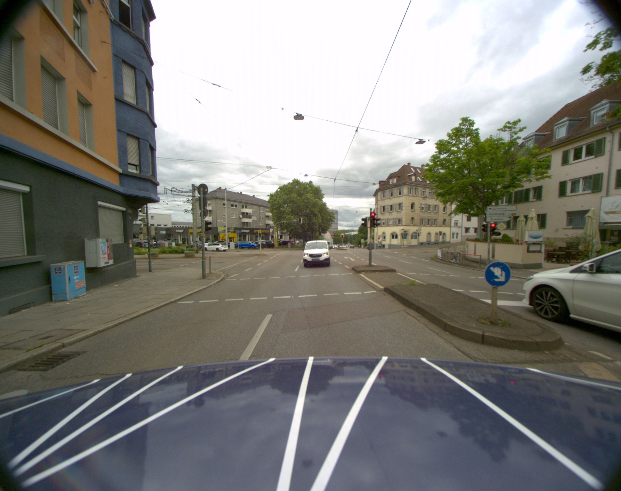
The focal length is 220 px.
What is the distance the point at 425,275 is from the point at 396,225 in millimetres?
36410

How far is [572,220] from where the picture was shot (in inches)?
793

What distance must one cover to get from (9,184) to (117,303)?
367cm

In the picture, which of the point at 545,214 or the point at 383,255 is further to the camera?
the point at 383,255

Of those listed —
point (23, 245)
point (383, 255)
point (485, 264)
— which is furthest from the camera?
point (383, 255)

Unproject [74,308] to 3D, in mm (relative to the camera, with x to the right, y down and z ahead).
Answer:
(-6527, 1655, 6001)

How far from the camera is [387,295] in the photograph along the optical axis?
756cm

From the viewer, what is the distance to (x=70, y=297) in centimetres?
617

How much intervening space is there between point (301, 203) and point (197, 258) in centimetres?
3019

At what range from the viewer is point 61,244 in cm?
653

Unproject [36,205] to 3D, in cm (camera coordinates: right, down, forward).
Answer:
(-720, -110, 571)

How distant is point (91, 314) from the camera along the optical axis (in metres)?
5.44

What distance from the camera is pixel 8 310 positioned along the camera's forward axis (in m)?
4.80

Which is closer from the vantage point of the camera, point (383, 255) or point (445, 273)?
point (445, 273)

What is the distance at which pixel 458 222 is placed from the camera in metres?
52.1

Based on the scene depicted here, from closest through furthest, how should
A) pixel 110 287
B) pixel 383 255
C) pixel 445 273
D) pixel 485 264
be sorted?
1. pixel 110 287
2. pixel 445 273
3. pixel 485 264
4. pixel 383 255

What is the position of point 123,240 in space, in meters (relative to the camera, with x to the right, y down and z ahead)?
(-9.16, -0.38, 10.64)

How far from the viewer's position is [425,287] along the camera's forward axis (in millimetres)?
8720

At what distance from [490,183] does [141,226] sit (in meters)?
24.7

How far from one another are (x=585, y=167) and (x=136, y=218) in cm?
3438

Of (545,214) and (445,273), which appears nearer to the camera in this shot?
(445,273)

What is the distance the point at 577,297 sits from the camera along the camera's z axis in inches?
142

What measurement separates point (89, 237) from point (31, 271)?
8.96ft
